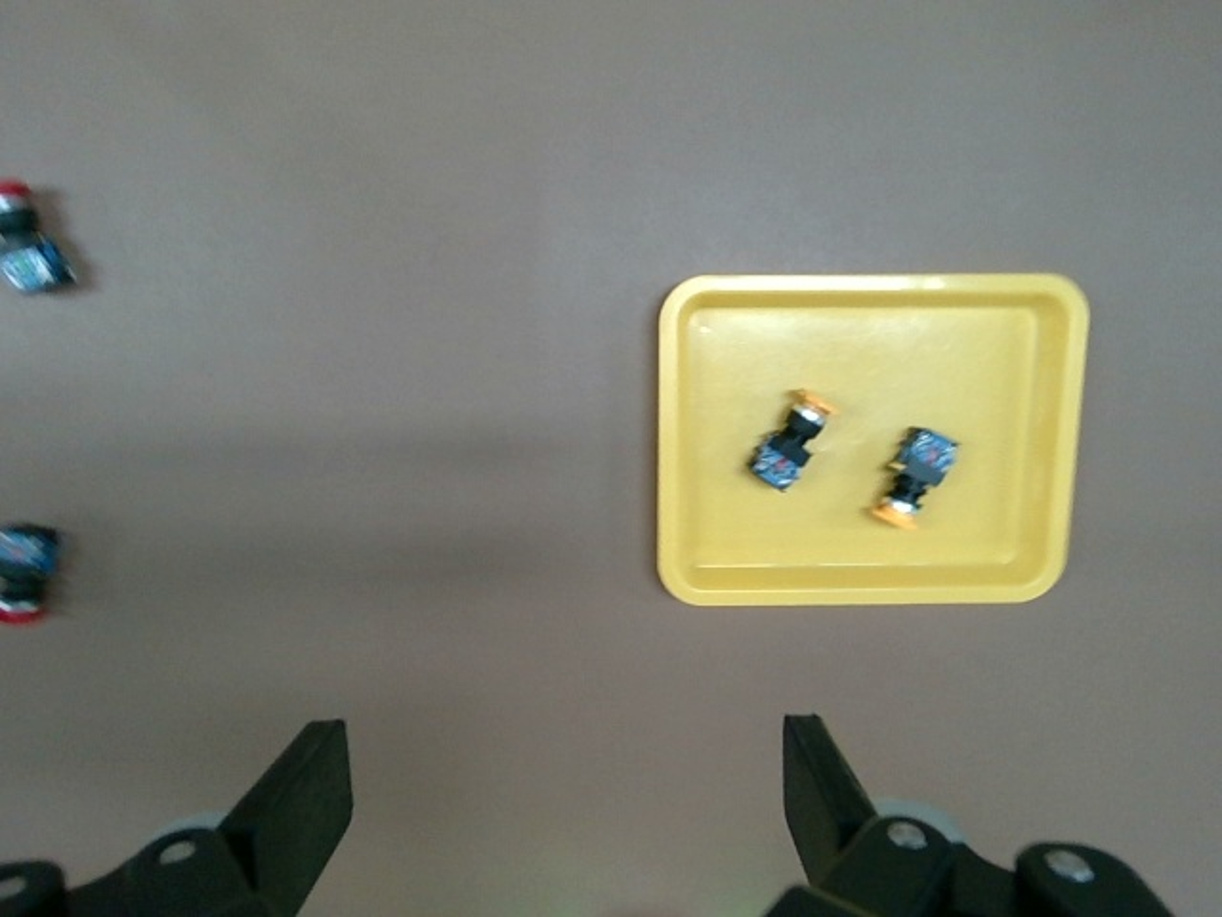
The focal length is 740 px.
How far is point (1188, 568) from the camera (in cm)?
62.9
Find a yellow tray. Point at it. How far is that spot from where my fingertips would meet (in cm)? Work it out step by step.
Where the fingertips would meet: pixel (566, 730), depth ≈ 16.4 cm
Yellow tray: pixel (974, 358), depth ≈ 60.1 cm
Forward = object depth - fingertip depth = 60.1 - 16.4 = 43.7 cm
Right of the fingertips ≈ 30.5 cm
Down from the fingertips ≈ -14.4 cm
Total distance = √(forward² + right² + down²) = √(43.7² + 30.5² + (-14.4)²) = 55.2 cm
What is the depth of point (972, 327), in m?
0.597
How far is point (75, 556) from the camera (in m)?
0.625
